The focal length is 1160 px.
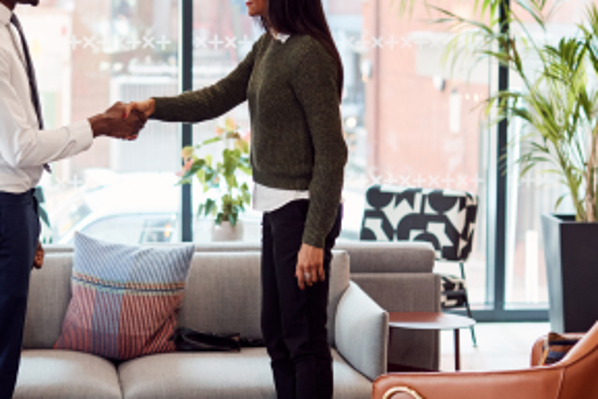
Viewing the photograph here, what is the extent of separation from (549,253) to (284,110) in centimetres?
300

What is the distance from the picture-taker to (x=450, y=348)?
5.95 m

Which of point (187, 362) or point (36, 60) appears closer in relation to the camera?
point (187, 362)

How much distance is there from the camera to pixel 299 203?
3269mm

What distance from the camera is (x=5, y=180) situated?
10.3ft

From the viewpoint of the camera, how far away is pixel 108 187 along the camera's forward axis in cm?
654

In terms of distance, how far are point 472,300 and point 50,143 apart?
413 cm

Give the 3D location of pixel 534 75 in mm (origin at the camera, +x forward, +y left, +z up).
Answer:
(6693, -1320, 696)

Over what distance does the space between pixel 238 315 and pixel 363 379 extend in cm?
62

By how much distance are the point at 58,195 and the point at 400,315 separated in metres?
2.77

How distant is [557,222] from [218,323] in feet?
7.34

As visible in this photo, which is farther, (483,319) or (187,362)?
(483,319)

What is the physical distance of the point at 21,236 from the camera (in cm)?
317

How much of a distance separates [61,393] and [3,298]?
478 mm

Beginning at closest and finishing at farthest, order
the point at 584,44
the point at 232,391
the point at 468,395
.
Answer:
the point at 468,395 < the point at 232,391 < the point at 584,44

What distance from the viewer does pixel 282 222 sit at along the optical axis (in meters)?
3.28

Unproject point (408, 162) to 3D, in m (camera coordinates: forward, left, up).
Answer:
(6.74, -0.62, 0.21)

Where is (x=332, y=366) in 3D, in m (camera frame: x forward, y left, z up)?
(3.47, -0.10, -0.50)

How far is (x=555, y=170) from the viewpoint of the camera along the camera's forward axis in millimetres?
6151

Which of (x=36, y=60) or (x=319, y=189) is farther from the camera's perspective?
(x=36, y=60)

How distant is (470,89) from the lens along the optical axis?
6.71 metres

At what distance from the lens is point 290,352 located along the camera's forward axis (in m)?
3.33

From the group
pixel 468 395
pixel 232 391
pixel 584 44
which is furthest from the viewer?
pixel 584 44
